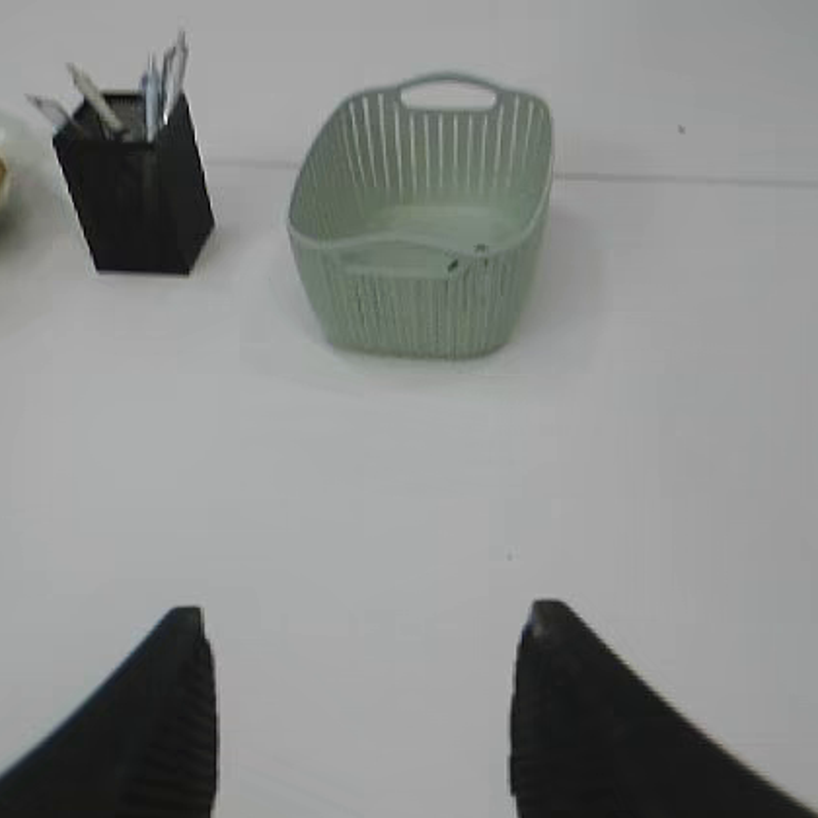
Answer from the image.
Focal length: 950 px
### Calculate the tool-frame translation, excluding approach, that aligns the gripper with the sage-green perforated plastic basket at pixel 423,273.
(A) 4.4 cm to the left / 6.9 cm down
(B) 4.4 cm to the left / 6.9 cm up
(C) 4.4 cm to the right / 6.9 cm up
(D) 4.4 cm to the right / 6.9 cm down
(D) 4.4 cm to the right / 6.9 cm down

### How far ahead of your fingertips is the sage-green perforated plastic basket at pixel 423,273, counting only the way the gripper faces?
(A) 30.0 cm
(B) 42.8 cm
(B) 42.8 cm

